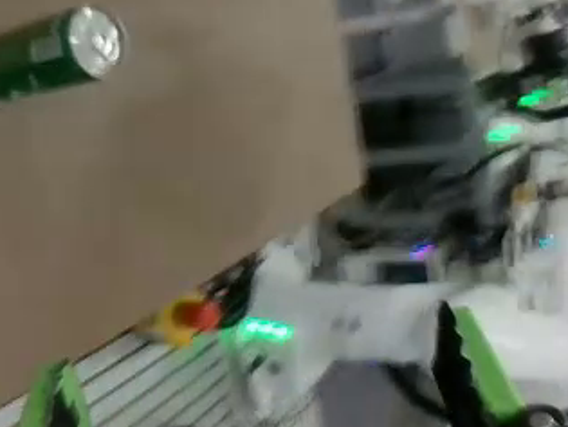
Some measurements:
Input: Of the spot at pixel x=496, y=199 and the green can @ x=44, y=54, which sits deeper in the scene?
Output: The spot at pixel x=496, y=199
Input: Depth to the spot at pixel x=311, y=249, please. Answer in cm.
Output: Approximately 262.9 centimetres
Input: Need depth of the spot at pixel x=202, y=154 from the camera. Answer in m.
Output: Approximately 0.707 metres
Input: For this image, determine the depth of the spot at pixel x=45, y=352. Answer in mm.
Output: Approximately 521 millimetres
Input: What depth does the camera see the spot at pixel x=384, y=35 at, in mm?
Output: Approximately 3231 millimetres
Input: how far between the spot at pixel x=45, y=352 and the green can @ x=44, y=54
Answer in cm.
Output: Approximately 25.9 centimetres
